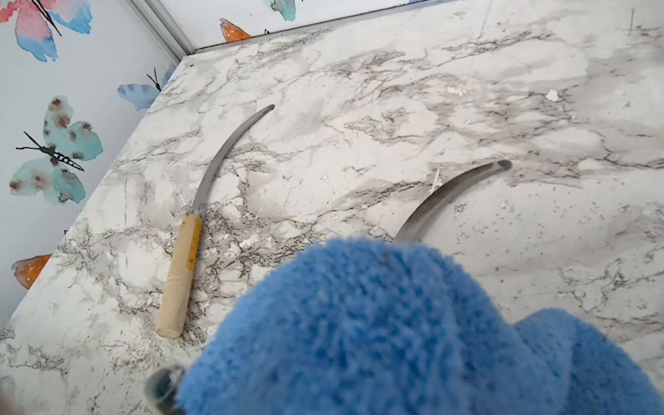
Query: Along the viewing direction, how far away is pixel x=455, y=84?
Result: 39.5 cm
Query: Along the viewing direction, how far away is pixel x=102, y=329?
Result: 42.7 cm
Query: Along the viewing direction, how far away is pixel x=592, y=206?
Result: 27.1 cm
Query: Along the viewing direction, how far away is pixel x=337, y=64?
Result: 50.3 cm
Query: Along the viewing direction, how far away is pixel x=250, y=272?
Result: 37.8 cm
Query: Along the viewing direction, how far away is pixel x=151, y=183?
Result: 54.5 cm
